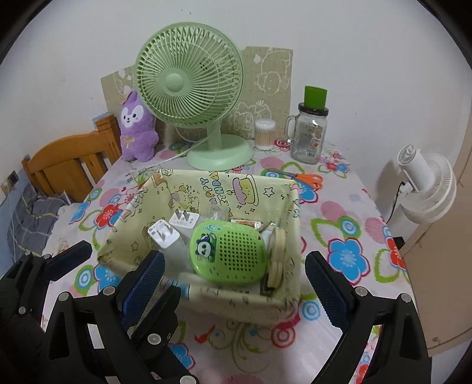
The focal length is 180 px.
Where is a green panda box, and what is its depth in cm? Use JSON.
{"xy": [229, 252], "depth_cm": 19.3}
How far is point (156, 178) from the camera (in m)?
0.241
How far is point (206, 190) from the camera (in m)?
0.248
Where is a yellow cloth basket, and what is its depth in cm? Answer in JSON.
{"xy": [206, 189], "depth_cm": 24.7}
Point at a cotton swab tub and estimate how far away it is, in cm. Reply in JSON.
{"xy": [265, 134], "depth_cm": 44.2}
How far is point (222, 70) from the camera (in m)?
0.231
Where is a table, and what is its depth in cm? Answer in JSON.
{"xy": [348, 236], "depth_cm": 26.1}
